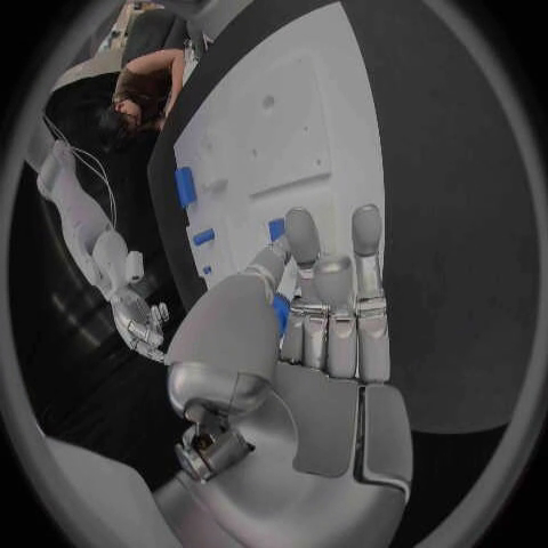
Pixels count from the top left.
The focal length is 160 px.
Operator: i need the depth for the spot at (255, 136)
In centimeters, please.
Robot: 15.5 centimeters
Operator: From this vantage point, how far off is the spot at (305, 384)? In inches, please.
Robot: 2.9 inches
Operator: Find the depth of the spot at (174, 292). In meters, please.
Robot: 1.008 meters
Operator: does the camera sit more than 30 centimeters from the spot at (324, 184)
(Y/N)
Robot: N
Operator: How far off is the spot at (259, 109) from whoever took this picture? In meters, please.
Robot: 0.139 meters
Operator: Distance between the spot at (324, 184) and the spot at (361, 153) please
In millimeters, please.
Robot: 45 millimeters
